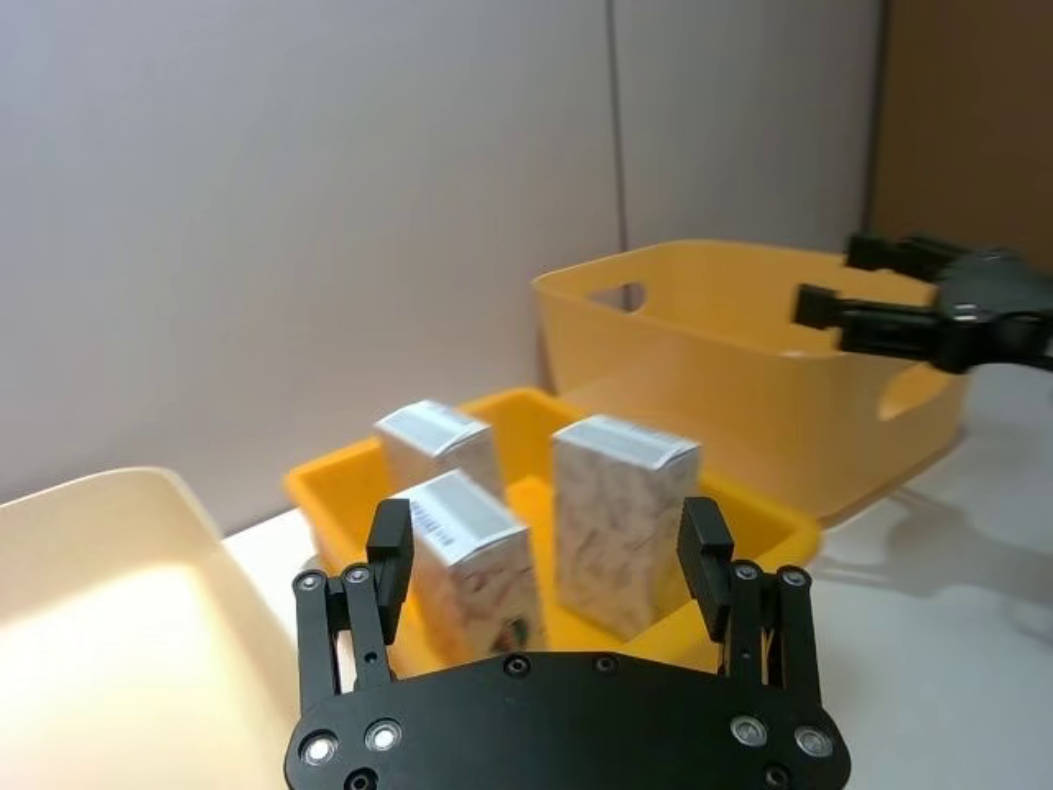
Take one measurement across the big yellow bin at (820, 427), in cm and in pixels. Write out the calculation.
Actual size: about 31.8 cm
Edge pixels: (534, 288), (954, 428)
Size in the image = sqrt((954 - 534)^2 + (428 - 288)^2) = 443 px
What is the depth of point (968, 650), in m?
0.304
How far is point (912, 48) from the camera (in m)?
0.772
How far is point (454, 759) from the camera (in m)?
0.111
